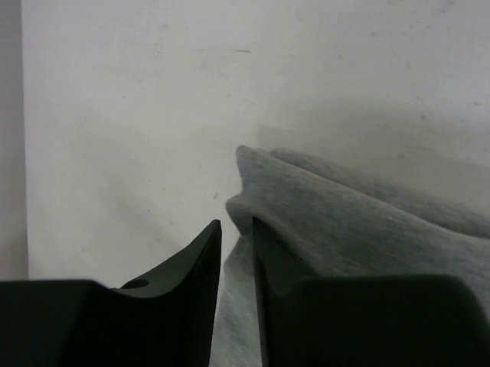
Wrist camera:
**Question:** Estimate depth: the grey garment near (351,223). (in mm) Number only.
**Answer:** 116

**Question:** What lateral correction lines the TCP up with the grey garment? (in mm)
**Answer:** right by 45

